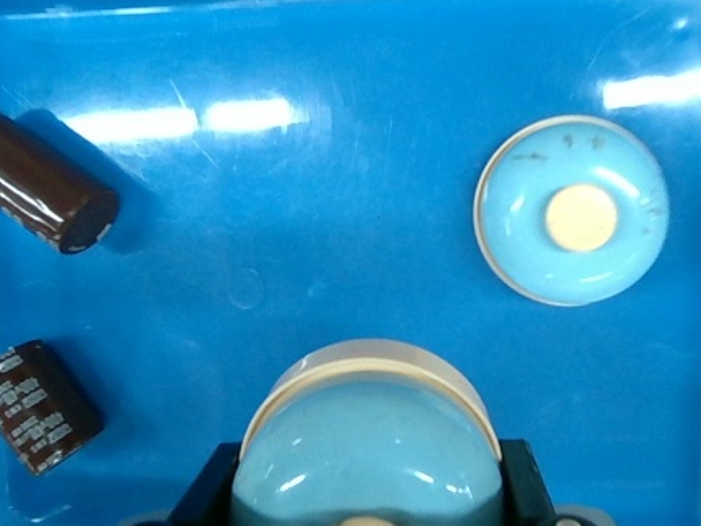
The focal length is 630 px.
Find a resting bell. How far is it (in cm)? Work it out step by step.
Position in the image: (572, 211)
Endpoints: (475, 210), (667, 210)
Size in pixels = 667 - 475 = 192 px
Real size ≈ 5.8 cm
Distance from the camera = focal length × real size / size in pixels = 630 × 5.8 / 192 = 19.0 cm
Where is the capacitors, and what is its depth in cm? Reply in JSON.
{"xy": [25, 177], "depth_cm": 22.3}
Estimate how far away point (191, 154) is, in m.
0.241
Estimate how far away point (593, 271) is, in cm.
18.7
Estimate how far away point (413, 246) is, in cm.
23.2
